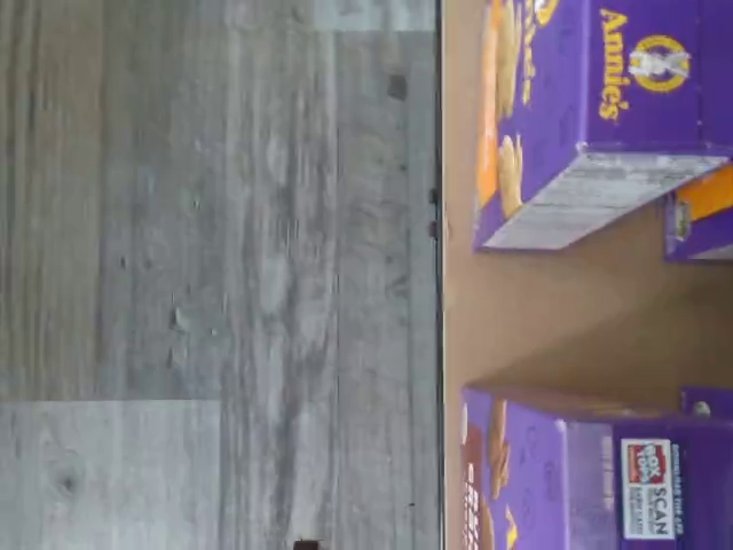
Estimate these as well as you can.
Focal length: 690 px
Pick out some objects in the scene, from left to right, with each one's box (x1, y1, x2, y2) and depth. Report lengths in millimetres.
1. purple cracker box: [462, 386, 733, 550], 200 mm
2. purple cracker box: [473, 0, 733, 250], 191 mm
3. purple cracker box: [665, 165, 733, 261], 344 mm

